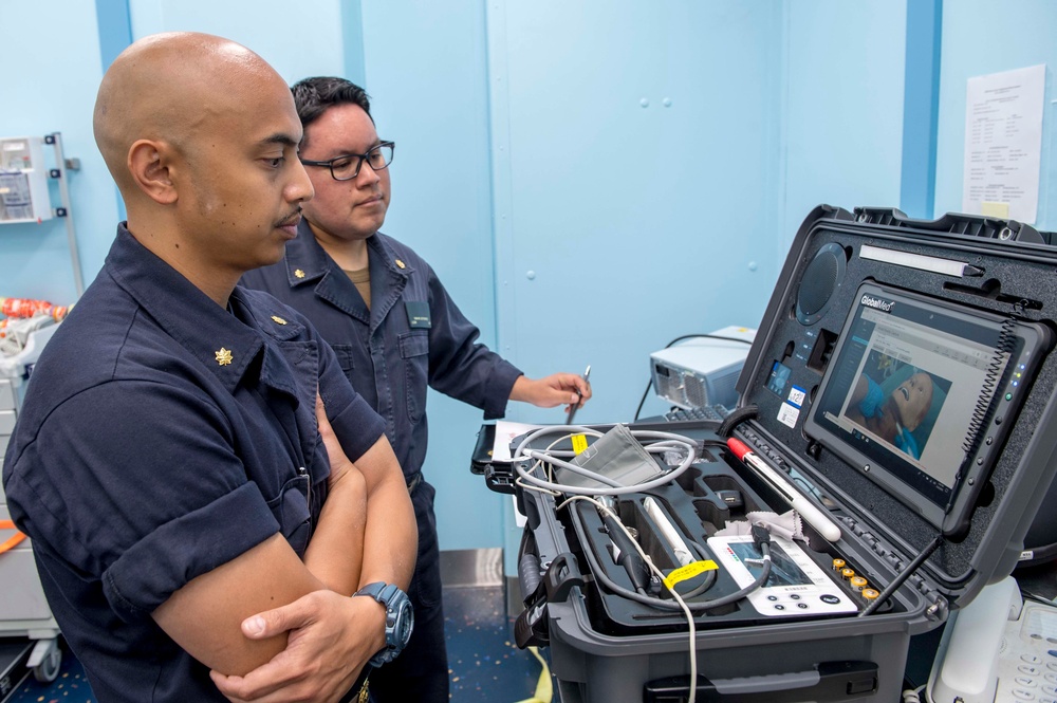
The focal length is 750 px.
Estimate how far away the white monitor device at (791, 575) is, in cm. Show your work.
Edge pixels: (707, 540), (857, 611)
Physical size ≈ 19.4 cm
Size in the image = √((857 - 707)² + (611 - 540)²) = 166 px
Distance = focal length × physical size / size in the image = 750 × 19.4 / 166 = 87.7 cm
